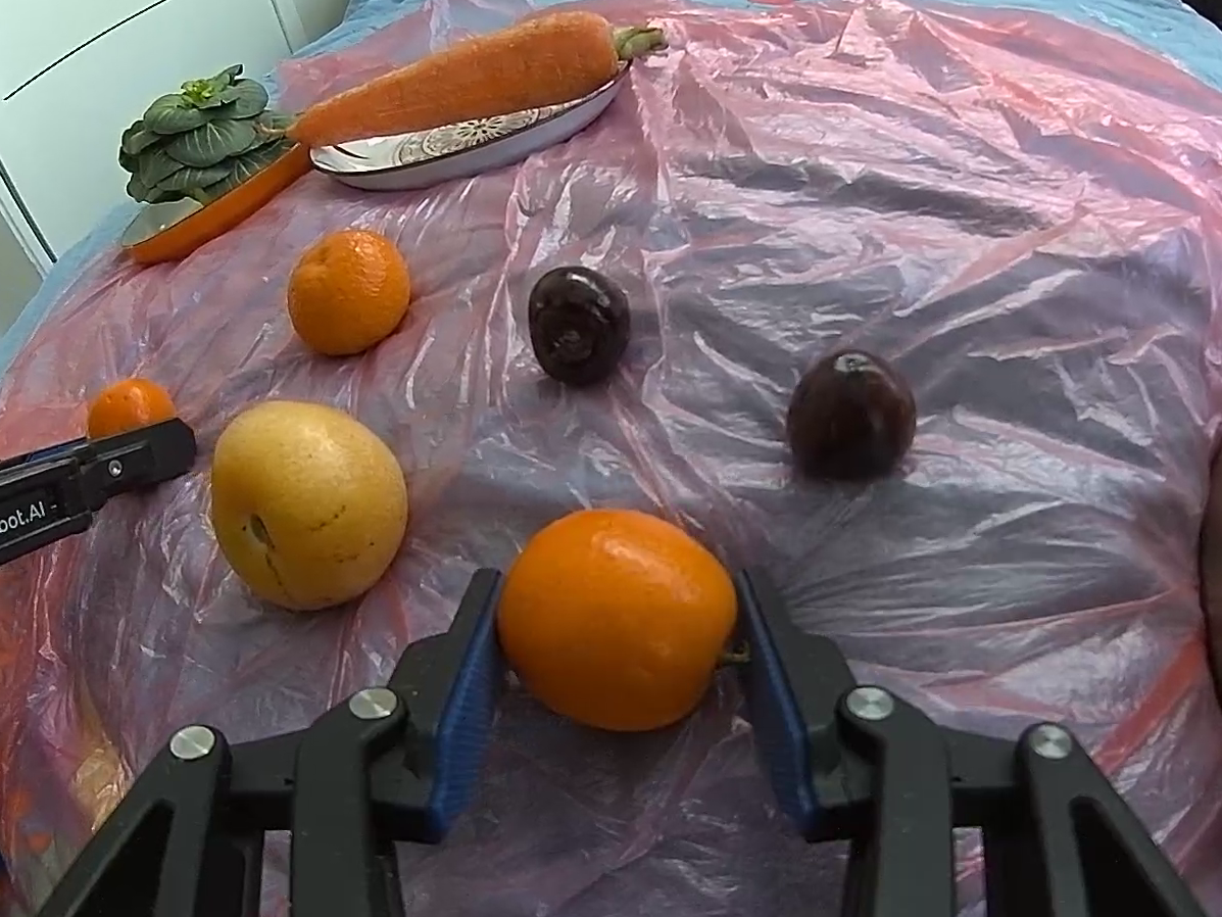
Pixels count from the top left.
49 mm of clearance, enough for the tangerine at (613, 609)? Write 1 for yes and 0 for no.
1
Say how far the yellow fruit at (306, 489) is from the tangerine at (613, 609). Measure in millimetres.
My estimate is 71 mm.
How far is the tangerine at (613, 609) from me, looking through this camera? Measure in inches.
Close to 3.7 in.
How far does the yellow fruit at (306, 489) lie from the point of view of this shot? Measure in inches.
Around 4.7 in.
